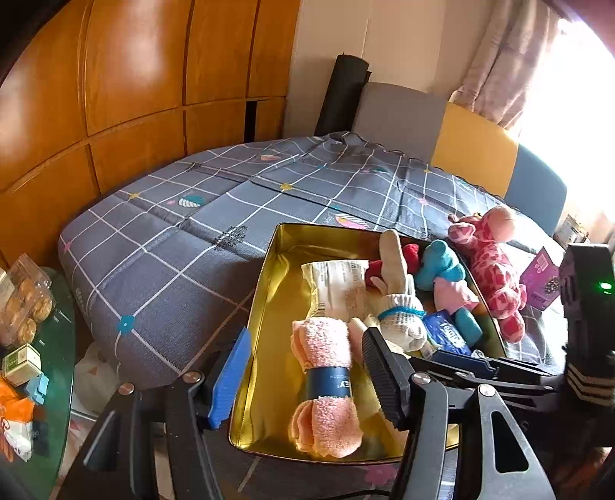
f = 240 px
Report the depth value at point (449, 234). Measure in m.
0.314 m
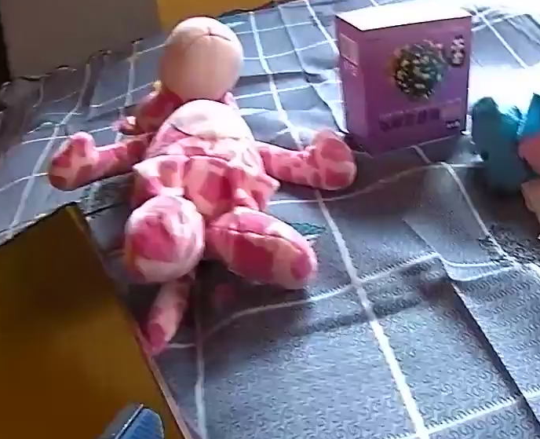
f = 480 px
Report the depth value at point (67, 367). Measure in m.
0.280 m
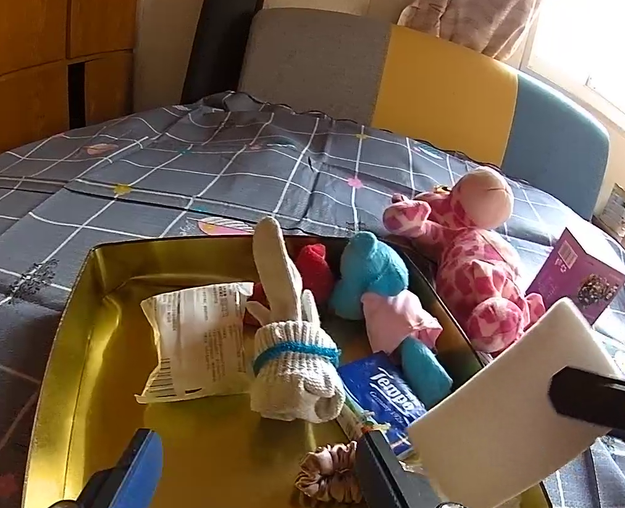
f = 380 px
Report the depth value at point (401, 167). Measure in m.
0.720 m
